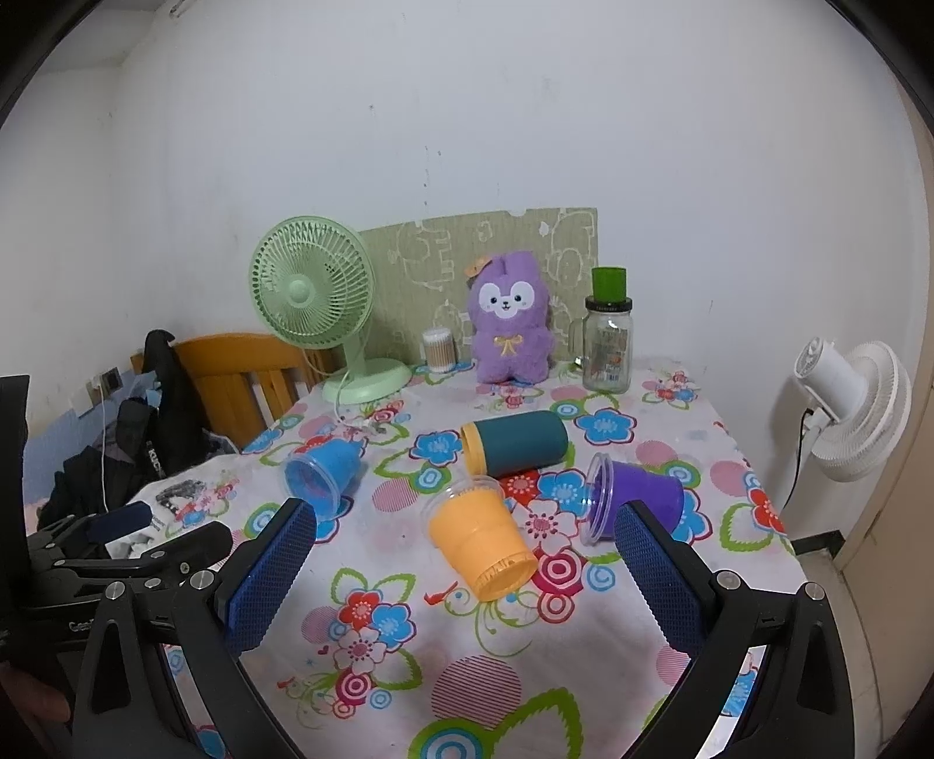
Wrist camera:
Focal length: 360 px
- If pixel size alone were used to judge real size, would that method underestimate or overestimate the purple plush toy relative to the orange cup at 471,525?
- Underestimate
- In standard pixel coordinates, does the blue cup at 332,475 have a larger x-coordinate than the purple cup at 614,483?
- No
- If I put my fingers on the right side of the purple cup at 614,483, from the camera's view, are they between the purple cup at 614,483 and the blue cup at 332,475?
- No
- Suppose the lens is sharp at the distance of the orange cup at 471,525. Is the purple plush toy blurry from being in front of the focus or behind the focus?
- Behind the focus
